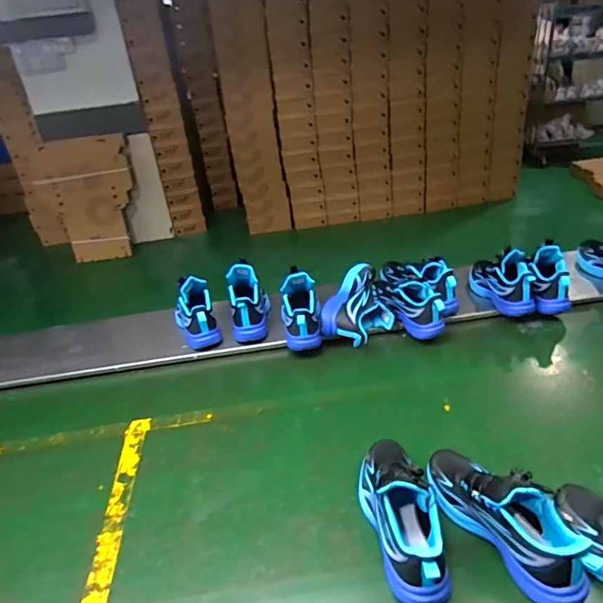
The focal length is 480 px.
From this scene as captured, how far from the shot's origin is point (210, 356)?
109.7 cm

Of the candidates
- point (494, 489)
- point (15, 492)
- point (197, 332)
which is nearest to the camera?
point (494, 489)

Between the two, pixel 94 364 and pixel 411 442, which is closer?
pixel 411 442

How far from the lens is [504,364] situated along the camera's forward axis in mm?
1017

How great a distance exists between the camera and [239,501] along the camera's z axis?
0.780 m

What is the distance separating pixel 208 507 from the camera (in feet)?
2.547

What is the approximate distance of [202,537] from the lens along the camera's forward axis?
2.409ft

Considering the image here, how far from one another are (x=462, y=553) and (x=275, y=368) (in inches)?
21.67

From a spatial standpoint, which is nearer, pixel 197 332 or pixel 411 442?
pixel 411 442

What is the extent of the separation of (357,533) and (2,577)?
20.56 inches

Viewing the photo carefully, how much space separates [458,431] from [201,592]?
1.642 feet

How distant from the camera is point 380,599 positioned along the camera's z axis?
2.055 ft

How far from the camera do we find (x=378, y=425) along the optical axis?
888mm

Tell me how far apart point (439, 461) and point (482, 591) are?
178mm

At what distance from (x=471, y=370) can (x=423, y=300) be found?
0.183m

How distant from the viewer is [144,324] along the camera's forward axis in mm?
1266

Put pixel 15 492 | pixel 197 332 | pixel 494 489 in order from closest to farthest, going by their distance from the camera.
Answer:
pixel 494 489 → pixel 15 492 → pixel 197 332

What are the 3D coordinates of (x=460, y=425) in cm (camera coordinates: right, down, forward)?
(29.2, 22.8, 88.1)

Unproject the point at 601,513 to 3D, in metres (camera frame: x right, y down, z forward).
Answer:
(0.400, 0.282, 0.639)

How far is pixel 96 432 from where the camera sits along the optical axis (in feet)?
3.121

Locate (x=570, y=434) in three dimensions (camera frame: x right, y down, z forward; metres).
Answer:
(0.466, 0.230, 0.829)

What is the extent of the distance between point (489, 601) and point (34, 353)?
1064mm

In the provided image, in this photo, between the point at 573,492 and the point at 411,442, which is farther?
the point at 411,442
